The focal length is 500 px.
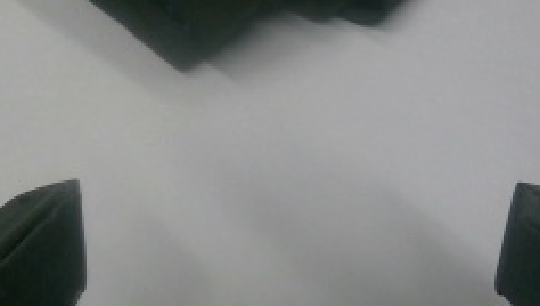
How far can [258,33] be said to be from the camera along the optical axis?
208mm

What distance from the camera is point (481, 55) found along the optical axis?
202mm

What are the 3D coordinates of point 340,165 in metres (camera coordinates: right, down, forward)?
(0.024, 0.004, 0.170)

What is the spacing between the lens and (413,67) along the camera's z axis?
197 millimetres

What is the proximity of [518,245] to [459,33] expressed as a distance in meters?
0.140

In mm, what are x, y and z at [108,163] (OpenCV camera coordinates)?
(-57, 4, 170)

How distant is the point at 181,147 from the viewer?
17.4 centimetres

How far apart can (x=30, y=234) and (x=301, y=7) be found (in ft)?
0.562

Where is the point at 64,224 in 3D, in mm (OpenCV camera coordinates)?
(-35, 12, 83)

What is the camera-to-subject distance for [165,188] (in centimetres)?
16.4

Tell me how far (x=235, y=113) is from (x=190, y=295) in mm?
71

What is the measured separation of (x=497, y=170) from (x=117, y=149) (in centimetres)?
13.0

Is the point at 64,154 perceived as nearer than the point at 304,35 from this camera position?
Yes

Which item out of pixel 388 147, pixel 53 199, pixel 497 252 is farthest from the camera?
pixel 388 147

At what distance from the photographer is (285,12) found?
0.711 ft

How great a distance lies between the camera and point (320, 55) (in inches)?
7.91

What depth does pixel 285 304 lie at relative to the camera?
0.141 meters

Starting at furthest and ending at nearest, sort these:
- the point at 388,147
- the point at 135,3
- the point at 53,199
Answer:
the point at 135,3 > the point at 388,147 > the point at 53,199

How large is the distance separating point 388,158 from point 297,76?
49mm

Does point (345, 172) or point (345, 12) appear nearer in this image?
point (345, 172)

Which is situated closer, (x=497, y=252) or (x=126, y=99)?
(x=497, y=252)

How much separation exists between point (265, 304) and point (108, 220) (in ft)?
0.190

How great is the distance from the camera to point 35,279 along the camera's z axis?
72 millimetres
